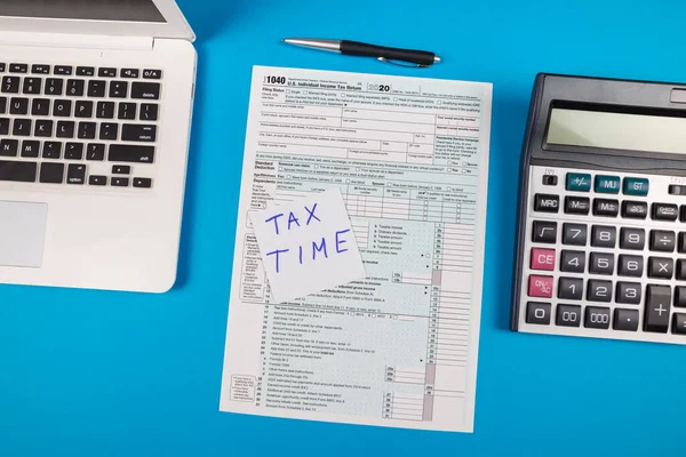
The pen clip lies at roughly 656 millimeters from the camera.
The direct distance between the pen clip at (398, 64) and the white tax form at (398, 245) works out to 156 millimeters.
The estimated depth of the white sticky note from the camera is 644 millimeters.
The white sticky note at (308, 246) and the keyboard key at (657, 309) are 290 millimeters apart.
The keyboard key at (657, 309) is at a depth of 614 millimeters.
